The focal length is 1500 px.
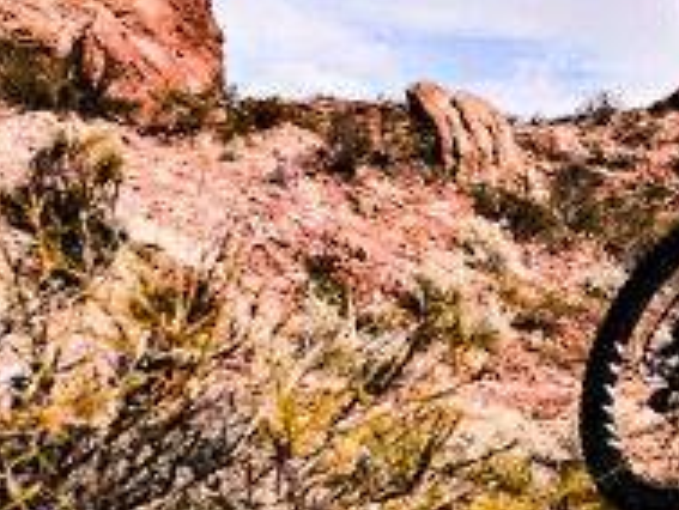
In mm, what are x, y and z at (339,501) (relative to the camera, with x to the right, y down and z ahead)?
(4, 531, 3278)

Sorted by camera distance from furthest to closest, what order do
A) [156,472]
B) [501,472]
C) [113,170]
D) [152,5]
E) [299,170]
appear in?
[152,5]
[299,170]
[113,170]
[501,472]
[156,472]

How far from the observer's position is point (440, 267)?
473 inches

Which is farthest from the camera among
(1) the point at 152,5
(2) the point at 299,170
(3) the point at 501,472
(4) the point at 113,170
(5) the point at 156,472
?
(1) the point at 152,5

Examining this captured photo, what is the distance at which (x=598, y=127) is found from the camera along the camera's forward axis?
24546 mm

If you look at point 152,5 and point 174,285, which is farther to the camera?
point 152,5

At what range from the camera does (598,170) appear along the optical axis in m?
19.7

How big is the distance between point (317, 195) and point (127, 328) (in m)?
9.49

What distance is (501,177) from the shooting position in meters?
14.5

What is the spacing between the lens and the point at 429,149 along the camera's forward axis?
14273mm

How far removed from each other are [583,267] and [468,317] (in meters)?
4.03

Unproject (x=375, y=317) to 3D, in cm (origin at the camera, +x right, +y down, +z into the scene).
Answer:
(11, 18, 430)

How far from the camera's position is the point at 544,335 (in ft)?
34.3

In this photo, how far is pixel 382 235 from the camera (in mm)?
12397

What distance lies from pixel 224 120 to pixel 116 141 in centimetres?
170

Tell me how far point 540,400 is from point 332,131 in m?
5.70

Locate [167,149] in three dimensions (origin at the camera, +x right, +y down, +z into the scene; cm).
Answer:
(-144, -91, 1329)

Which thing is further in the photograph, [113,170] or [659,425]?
[113,170]

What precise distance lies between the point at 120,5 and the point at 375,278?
15.1m

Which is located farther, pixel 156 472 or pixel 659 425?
pixel 659 425

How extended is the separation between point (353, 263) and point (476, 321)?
218cm

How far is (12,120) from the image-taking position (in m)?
13.1

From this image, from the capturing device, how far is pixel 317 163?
13314 millimetres
